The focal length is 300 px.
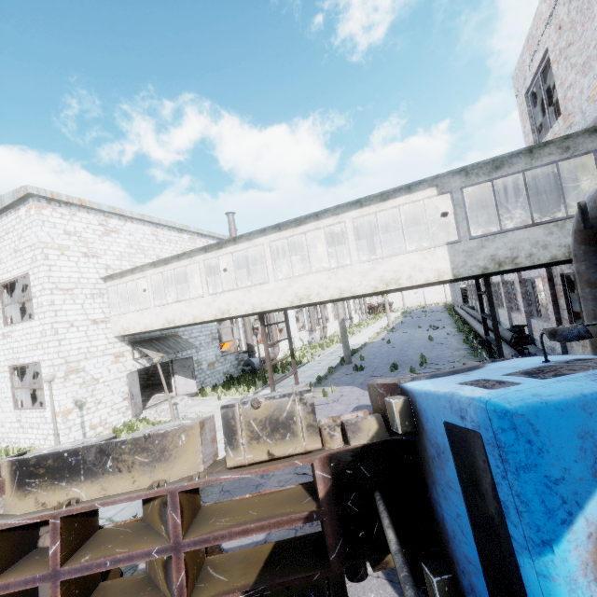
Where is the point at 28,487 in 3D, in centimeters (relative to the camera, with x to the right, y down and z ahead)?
(-364, 255, 403)

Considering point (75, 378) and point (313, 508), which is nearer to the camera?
point (313, 508)

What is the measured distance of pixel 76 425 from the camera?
12953 mm

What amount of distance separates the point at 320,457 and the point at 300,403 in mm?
764

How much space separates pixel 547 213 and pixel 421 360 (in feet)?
30.8

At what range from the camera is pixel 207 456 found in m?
4.63

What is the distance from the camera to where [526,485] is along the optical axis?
2.36 meters

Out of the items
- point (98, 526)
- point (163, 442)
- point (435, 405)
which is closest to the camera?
point (435, 405)

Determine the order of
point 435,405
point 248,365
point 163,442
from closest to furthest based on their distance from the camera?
point 435,405
point 163,442
point 248,365

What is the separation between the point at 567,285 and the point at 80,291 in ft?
67.1

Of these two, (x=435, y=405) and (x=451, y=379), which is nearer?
(x=435, y=405)

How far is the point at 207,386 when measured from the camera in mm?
19062

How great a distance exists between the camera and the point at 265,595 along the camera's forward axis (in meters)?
3.90

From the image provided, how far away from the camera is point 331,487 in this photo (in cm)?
412

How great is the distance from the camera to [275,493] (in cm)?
472

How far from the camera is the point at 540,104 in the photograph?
1190 cm

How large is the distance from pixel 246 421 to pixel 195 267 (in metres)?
14.1

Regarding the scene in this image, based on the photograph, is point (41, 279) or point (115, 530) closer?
point (115, 530)

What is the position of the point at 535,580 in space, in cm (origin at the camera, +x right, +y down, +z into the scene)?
(186, 221, 233)

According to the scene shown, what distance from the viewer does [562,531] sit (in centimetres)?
224

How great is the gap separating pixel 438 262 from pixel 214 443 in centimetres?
759

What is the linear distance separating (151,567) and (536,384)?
5536mm

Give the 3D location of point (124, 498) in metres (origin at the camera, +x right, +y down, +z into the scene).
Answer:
(-2.26, 2.60, 3.88)
